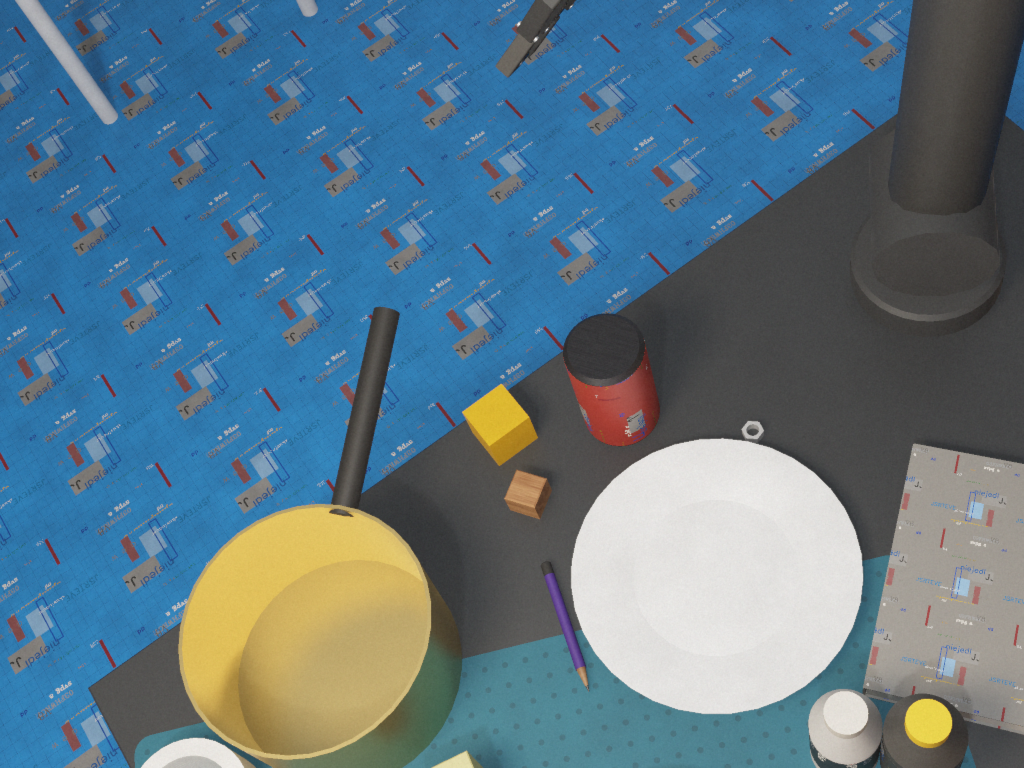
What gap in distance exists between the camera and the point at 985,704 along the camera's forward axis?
1.050 metres

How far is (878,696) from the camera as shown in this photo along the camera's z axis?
1088mm

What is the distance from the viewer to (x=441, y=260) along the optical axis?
83.83 inches

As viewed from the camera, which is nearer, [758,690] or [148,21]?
[758,690]

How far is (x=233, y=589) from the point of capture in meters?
1.165

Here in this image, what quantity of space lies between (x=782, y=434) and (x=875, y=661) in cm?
21.3

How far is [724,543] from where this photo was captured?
1165 mm

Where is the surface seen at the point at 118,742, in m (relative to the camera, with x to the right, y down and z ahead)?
(-0.329, 0.299, 1.195)

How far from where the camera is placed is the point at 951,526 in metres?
1.116

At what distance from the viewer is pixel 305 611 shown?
121.0cm

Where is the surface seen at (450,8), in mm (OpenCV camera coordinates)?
(-101, -618, 2355)

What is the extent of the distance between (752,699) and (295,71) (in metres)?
1.571

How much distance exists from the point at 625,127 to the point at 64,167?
0.930 meters

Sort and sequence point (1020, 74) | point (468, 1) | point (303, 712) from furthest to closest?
1. point (468, 1)
2. point (1020, 74)
3. point (303, 712)

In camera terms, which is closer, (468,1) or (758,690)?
(758,690)

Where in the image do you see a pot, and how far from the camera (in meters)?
(324,623), 1.202 meters

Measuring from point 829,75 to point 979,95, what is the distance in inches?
47.75

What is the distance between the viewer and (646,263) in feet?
6.750
